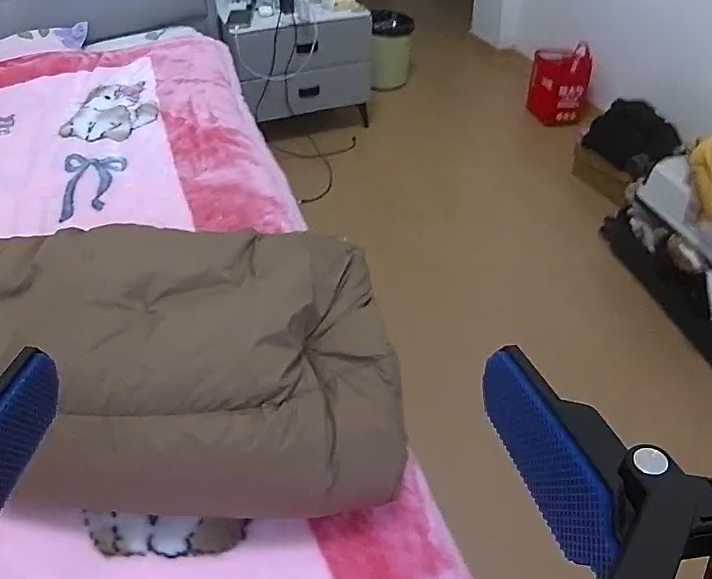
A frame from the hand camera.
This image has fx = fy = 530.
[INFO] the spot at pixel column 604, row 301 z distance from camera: 4.1 feet.
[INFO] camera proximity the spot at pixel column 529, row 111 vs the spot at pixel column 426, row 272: The spot at pixel column 426, row 272.
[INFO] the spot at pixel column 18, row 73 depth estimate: 3.5 feet.
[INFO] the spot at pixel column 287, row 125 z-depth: 5.7 feet.
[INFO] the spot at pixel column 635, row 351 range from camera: 3.8 feet.
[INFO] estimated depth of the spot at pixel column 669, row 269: 3.9 feet.
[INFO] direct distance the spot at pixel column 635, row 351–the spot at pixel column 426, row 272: 1.8 feet.
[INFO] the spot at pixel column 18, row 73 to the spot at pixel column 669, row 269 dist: 5.6 feet.
